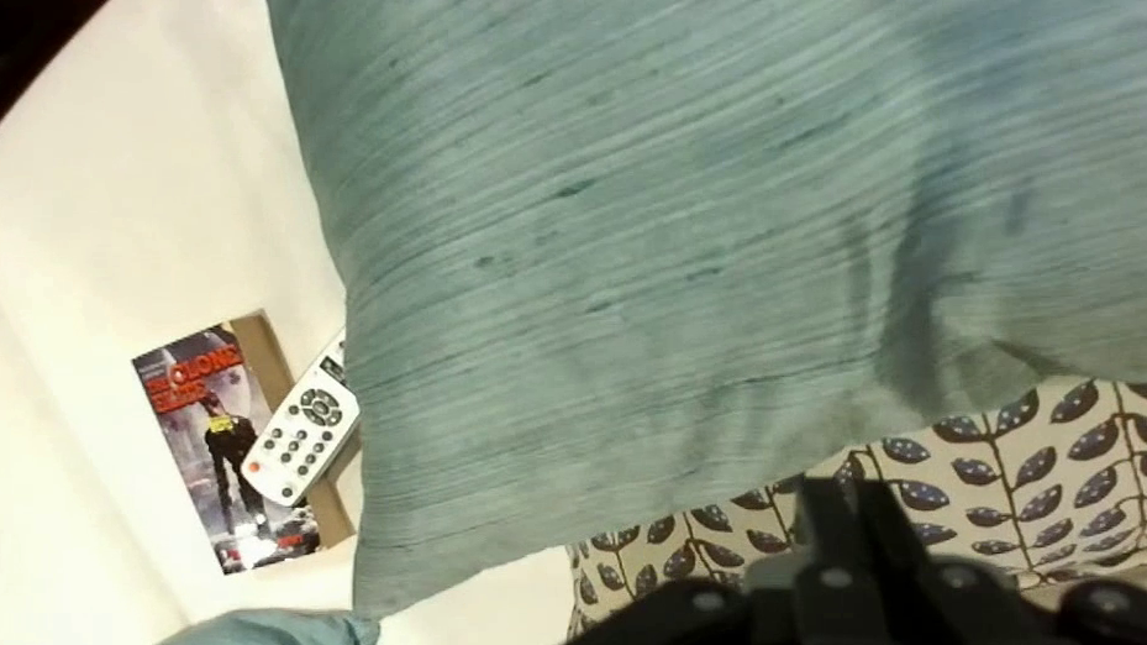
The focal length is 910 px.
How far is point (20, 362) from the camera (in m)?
0.748
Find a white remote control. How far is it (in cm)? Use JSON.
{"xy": [305, 433], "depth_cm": 61.4}
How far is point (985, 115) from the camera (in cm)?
17.9
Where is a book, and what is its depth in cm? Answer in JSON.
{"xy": [198, 433], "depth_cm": 65.3}
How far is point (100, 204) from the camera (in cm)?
66.6
